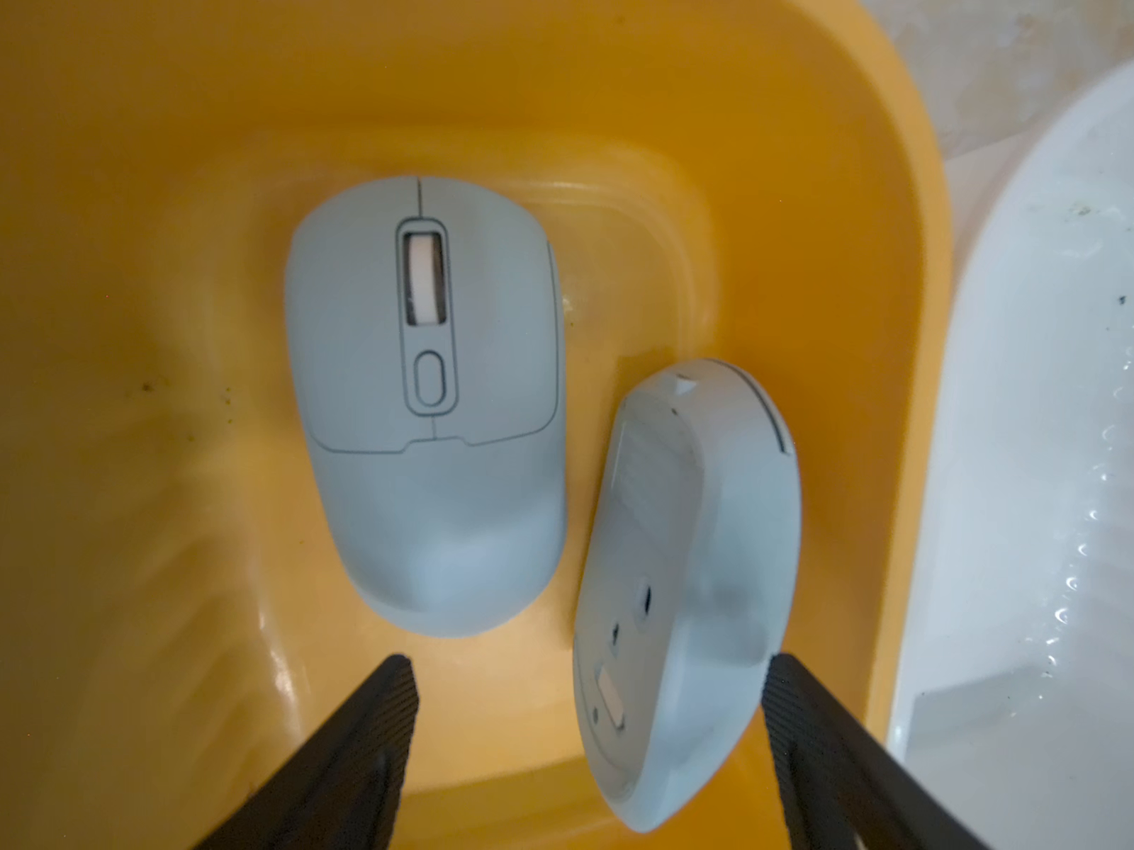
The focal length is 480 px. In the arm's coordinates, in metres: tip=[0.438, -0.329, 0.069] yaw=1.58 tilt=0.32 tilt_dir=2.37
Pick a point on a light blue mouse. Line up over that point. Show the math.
Light blue mouse: pixel (686, 589)
Going straight down, the gripper lands at: (555, 547)
Offset right in the image ~ 0.019 m
Offset up in the image ~ 0.017 m, ignoring height (the point only appears below the landing spot because of the viewpoint)
Image right, in the arm's axes = (cos(yaw), sin(yaw)) = (cos(1.58), sin(1.58)) = (-0.009, 1.000)
Image up, in the arm's axes = (-sin(yaw), cos(yaw)) = (-1.000, -0.009)
Move = offset right * image right + offset up * image up = 0.019 * (-0.009, 1.000) + 0.017 * (-1.000, -0.009) = (-0.017, 0.019) m
New position = tip + move = (0.438, -0.329) + (-0.017, 0.019) = (0.421, -0.310) m
Length of the move = sqrt((-0.017)**2 + 0.019**2) = 0.025 m
Already lined up (within 0.02 m)? 0.025 >= 0.02, so no
